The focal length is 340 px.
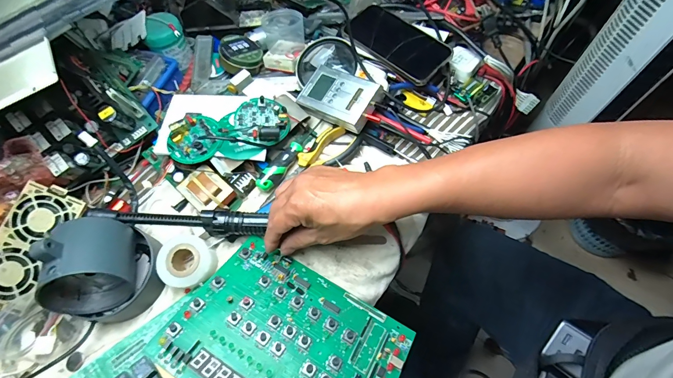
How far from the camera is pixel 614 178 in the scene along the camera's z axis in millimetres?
297

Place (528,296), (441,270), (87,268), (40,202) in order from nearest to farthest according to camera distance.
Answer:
(87,268) → (40,202) → (528,296) → (441,270)

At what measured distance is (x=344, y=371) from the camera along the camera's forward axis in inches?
13.09

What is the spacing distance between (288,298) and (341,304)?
0.058 metres

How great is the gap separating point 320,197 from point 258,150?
150 millimetres

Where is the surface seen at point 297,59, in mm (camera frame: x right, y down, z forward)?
(-61, -203, 538)

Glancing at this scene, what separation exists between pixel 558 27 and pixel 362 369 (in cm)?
65.3

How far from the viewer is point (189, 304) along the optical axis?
1.136ft

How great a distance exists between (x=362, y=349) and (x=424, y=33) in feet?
1.477

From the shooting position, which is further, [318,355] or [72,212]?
[72,212]

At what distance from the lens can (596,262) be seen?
1080 mm

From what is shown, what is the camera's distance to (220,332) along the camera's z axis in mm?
336

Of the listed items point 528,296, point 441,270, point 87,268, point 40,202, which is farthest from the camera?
point 441,270

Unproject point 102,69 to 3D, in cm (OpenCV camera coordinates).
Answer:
(-31.5, -16.1, 46.1)

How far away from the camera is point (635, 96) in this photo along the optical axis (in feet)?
1.953

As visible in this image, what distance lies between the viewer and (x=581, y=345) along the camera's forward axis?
0.369 m

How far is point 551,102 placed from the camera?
2.544 feet

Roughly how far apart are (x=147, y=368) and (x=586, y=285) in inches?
23.95

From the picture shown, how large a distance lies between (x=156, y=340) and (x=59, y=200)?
21.6 cm

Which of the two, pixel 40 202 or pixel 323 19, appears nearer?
pixel 40 202

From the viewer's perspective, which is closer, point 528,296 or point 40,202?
point 40,202

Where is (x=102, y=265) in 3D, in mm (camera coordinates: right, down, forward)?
(-234, 76, 342)

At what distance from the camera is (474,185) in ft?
1.062
